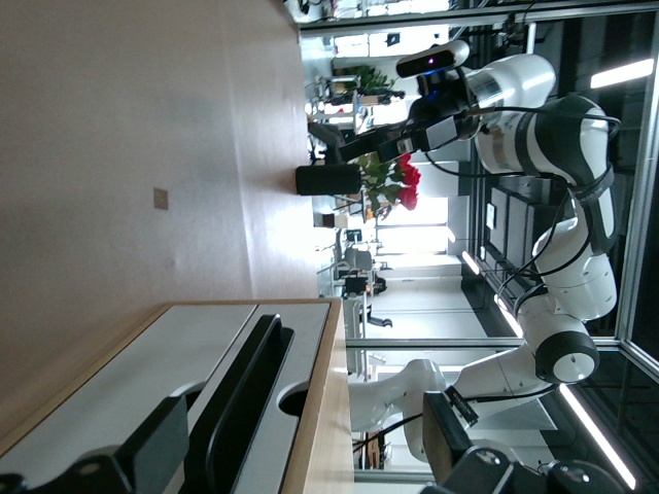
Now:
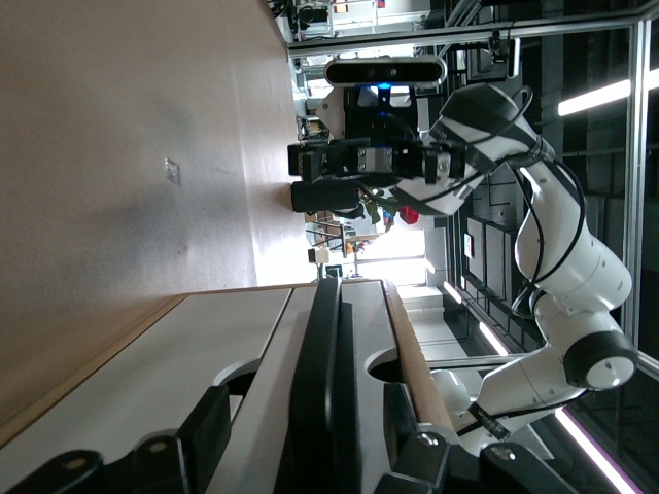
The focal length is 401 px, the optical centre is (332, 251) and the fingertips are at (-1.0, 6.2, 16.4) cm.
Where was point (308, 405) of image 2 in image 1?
[195, 458]
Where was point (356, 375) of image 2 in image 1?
[265, 409]
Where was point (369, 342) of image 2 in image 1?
[290, 373]
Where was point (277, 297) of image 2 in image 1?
[241, 314]
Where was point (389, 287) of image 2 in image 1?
[332, 314]
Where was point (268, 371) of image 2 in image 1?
[205, 397]
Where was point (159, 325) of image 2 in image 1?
[139, 340]
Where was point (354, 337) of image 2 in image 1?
[281, 367]
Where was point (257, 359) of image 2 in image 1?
[204, 382]
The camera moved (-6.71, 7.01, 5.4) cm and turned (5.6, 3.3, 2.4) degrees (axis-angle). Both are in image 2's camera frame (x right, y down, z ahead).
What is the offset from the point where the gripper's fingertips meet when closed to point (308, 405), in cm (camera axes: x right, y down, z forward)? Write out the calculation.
Same point in image 1: (195, 458)
Lens distortion: small
With the camera's turn undone = (195, 458) rotated by (-5.6, -3.3, -2.4) degrees = (170, 523)
Disparity in x = 170 - 308 = -138 px
Pixels from centre = 170 - 332 = -162 px
Depth = (focal length · move right - pixels from centre · move ahead) / disparity = (401 · (-6.71) - (-162) · 5.4) / (-138) = (-2690.71 - (-874.8)) / (-138) = -1815.91 / (-138) = 13.2 cm
Right of the camera = (x - centre x) · depth / focal length = (308 - 332) · 13.2 / 401 = -0.8 cm
Down from the camera = (y - centre y) · depth / focal length = (405 - 251) · 13.2 / 401 = 5.1 cm
From the fingertips = (right, down, depth) - fingertips = (-0.8, 5.1, 13.2) - (-1.0, 6.2, 16.4) = (0.2, -1.1, -3.2) cm
Between the fingers? maybe
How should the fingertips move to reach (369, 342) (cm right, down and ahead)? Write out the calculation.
Same point in image 1: (290, 373)
Lens distortion: small
With the camera's turn undone = (290, 373) rotated by (-5.6, -3.3, -2.4) degrees = (271, 421)
Disparity in x = 271 - 369 = -98 px
Pixels from centre = 271 - 332 = -61 px
Depth = (focal length · move right - pixels from centre · move ahead) / disparity = (401 · (-6.71) - (-61) · 5.4) / (-98) = (-2690.71 - (-329.4)) / (-98) = -2361.31 / (-98) = 24.1 cm
Right of the camera = (x - centre x) · depth / focal length = (369 - 332) · 24.1 / 401 = 2.2 cm
Down from the camera = (y - centre y) · depth / focal length = (342 - 251) · 24.1 / 401 = 5.5 cm
From the fingertips = (right, down, depth) - fingertips = (2.2, 5.5, 24.1) - (-1.0, 6.2, 16.4) = (3.2, -0.7, 7.7) cm
Between the fingers? no
